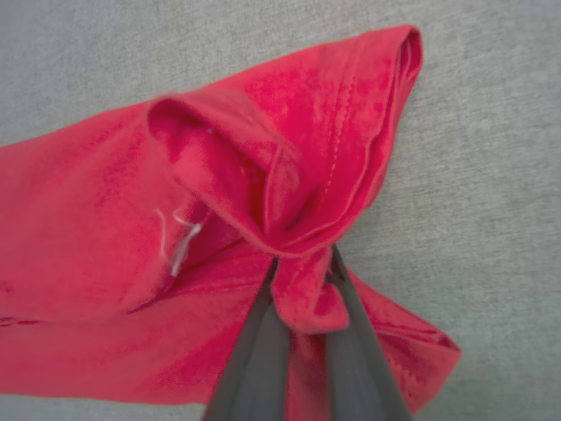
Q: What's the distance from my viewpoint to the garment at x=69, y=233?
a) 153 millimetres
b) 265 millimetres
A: a
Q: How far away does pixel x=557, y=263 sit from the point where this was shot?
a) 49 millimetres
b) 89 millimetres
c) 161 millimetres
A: b
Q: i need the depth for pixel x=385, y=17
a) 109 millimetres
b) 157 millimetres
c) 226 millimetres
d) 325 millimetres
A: a
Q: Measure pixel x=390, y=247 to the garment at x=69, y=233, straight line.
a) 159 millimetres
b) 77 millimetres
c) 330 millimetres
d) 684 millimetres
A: a
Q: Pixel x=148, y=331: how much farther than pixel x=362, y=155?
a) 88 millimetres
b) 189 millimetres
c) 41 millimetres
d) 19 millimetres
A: c
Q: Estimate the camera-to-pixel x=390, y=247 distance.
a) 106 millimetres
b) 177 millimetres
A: a
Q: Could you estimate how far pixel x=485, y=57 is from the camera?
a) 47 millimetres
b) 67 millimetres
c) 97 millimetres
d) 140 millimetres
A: c
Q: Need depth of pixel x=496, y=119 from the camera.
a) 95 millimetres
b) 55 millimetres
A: a
